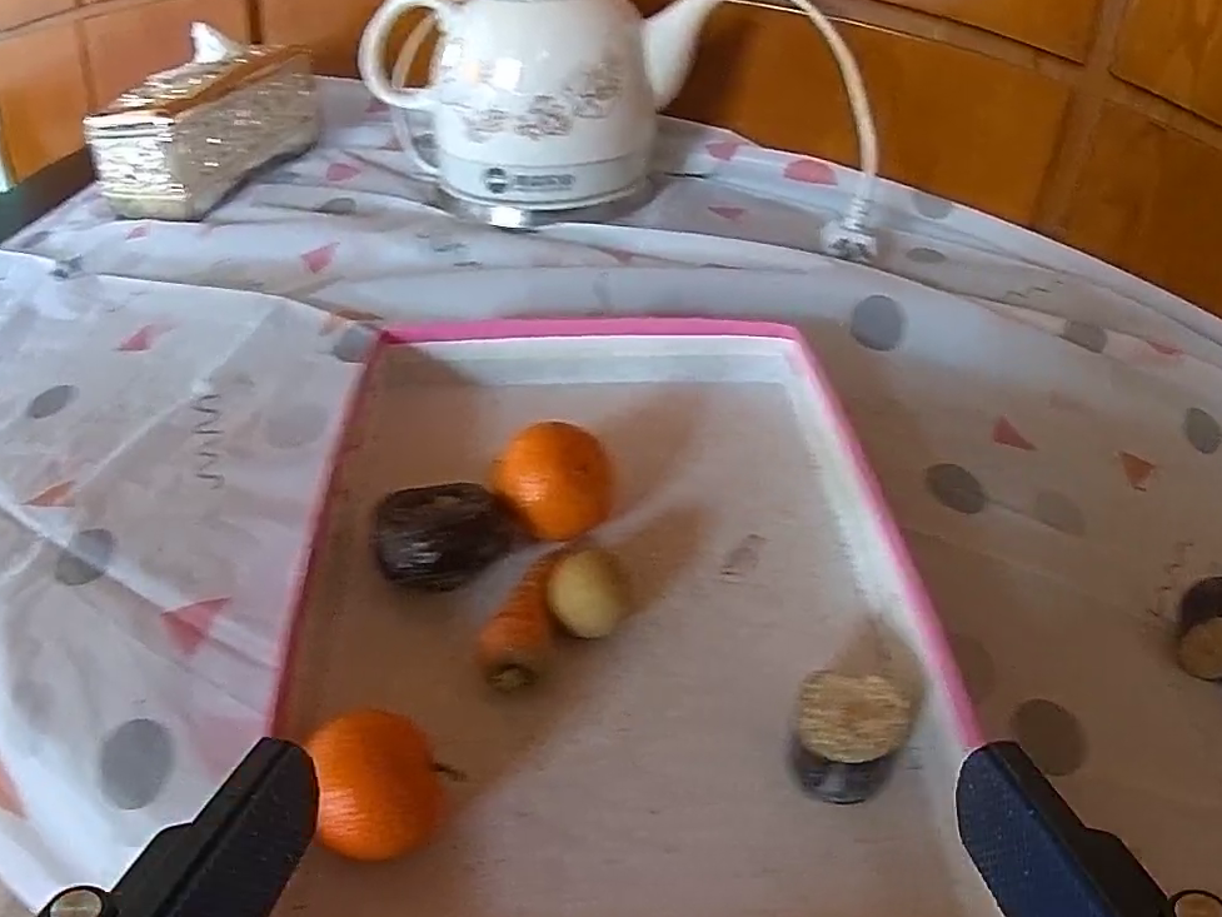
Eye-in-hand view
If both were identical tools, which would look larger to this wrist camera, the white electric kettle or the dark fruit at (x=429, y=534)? The dark fruit
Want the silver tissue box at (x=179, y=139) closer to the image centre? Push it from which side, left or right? Left
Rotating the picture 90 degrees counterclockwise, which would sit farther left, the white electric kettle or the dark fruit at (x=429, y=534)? The white electric kettle
